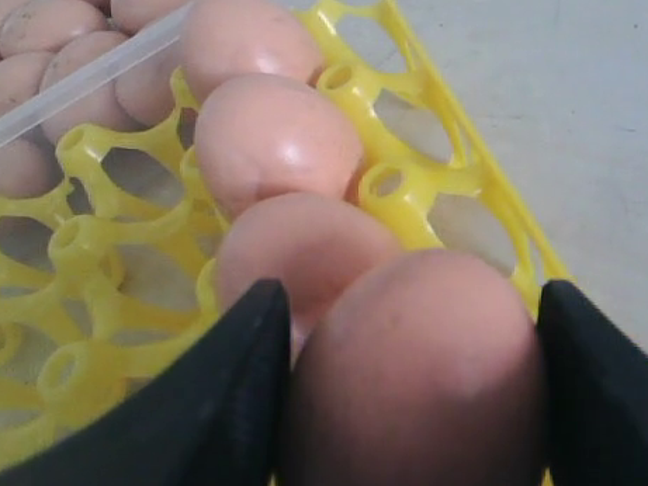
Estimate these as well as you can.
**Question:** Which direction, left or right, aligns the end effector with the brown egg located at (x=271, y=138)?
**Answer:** Left

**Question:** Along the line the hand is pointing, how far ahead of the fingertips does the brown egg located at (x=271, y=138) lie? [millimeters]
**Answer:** 61 mm

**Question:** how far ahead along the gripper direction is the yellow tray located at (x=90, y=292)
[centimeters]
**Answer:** 8.4 cm

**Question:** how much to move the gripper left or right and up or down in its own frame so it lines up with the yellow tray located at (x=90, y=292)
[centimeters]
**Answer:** 9.9 cm left, 4.5 cm down

